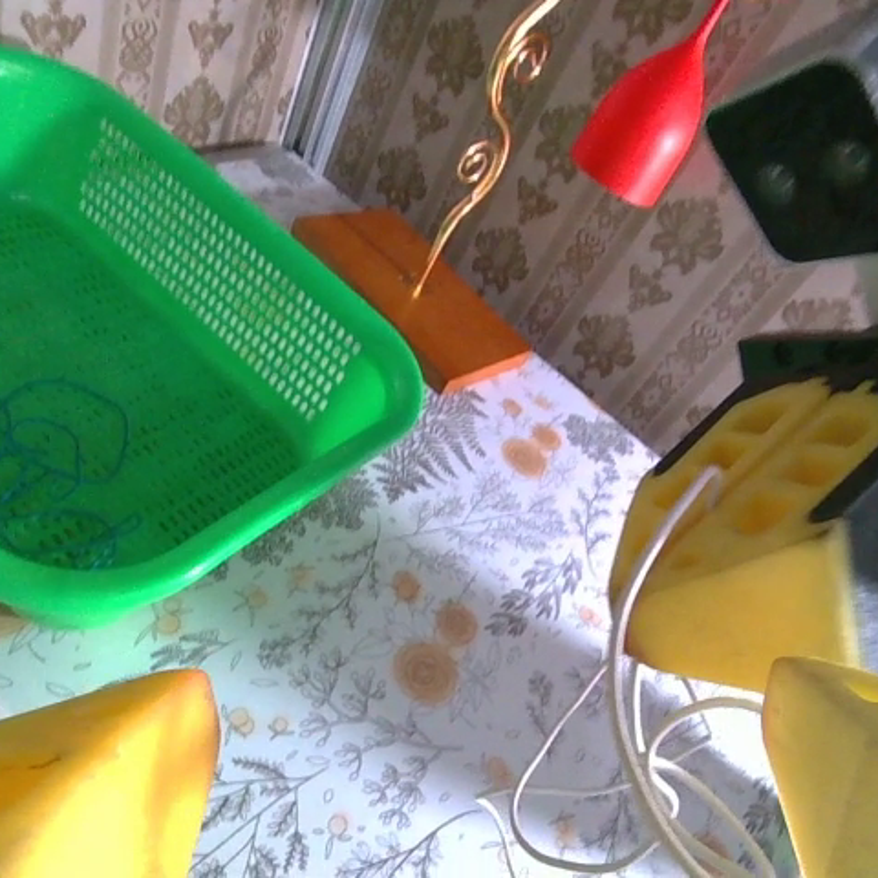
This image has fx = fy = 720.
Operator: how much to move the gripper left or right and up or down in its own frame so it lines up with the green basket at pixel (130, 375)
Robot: left: 22.0 centimetres, then down: 8.6 centimetres
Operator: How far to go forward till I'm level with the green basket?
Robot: 34.9 centimetres
